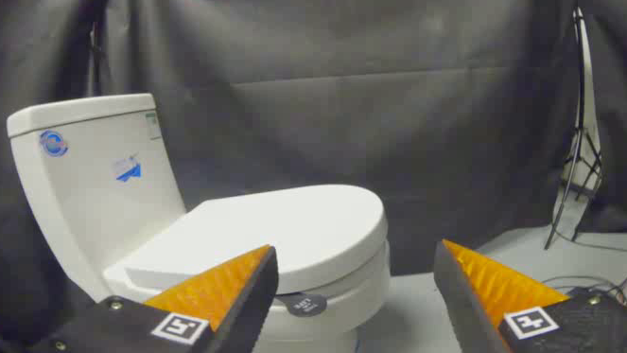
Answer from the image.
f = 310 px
Depth estimate for the tank near (95,177), please. (in centimetres)
46.9
Estimate the true distance between the point at (242,61) and the tank near (95,177). (in centimetres)
52.7
distance from camera to the point at (497,229)? (in centimetres)
89.4
In this picture, how far from the camera is the point at (238,91)? (in centimetres)
82.3
Where along the depth axis is the point at (586,24), counting from the camera? (in centimetres)
55.1
Would you say the point at (443,148) or the point at (390,342) is farther from the camera?
point at (443,148)
How much distance lies between the point at (390,342) and the point at (208,136), point to point? (in centimetres)
82.9
Measure the point at (238,91) to the point at (586,24), straight line. (in centimetres)
110.5
